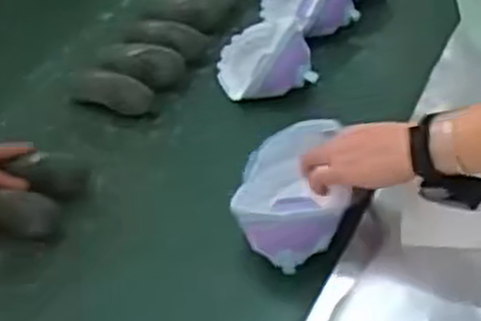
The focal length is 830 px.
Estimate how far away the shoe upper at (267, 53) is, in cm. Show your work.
Endpoints: (217, 79), (308, 45)
Physical size ~ 13.2 cm
Size in pixels = sqrt((308 - 217)**2 + (79 - 45)**2) = 97 px
Distance from the camera = focal length * physical size / size in pixels = 830 * 13.2 / 97 = 112.9 cm
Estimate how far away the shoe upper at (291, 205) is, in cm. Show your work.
Endpoints: (292, 124), (292, 274)
Physical size ~ 17.0 cm
Size in pixels = 274 - 124 = 150 px
Distance from the camera = focal length * physical size / size in pixels = 830 * 17.0 / 150 = 94.1 cm
